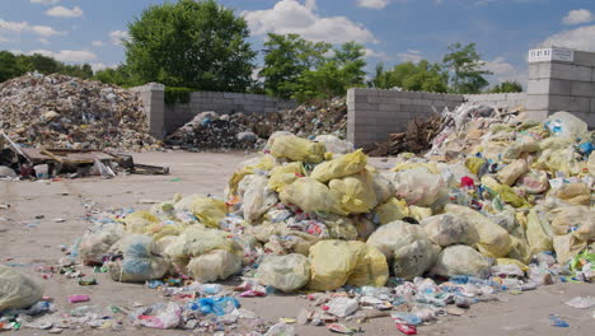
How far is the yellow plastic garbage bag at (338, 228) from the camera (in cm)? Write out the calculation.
Edge pixels: (324, 223), (356, 229)
True size ≈ 27.1 cm
Size in the image = sqrt((356 - 324)^2 + (229 - 223)^2) = 33 px
Focal length ≈ 490 px
Depth = focal length * true size / size in the image = 490 * 27.1 / 33 = 402.4 cm
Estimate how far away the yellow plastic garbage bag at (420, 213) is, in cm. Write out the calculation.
Edge pixels: (409, 210), (432, 214)
True size ≈ 22.2 cm
Size in the image = sqrt((432 - 409)^2 + (214 - 210)^2) = 23 px
Depth = focal length * true size / size in the image = 490 * 22.2 / 23 = 473.0 cm
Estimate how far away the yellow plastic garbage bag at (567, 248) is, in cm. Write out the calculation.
Edge pixels: (552, 244), (587, 244)
True size ≈ 31.5 cm
Size in the image = 587 - 552 = 35 px
Depth = focal length * true size / size in the image = 490 * 31.5 / 35 = 441.0 cm
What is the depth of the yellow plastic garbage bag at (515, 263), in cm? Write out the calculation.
Edge pixels: (495, 259), (529, 268)
True size ≈ 29.4 cm
Size in the image = sqrt((529 - 495)^2 + (268 - 259)^2) = 35 px
Depth = focal length * true size / size in the image = 490 * 29.4 / 35 = 411.6 cm
